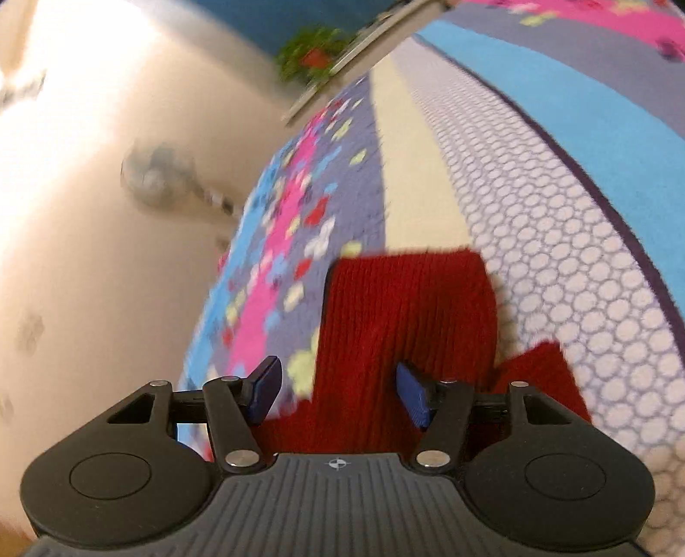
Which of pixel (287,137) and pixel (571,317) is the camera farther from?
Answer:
Pixel (287,137)
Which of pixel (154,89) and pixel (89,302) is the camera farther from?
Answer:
Pixel (154,89)
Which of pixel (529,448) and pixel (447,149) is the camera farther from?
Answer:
Pixel (447,149)
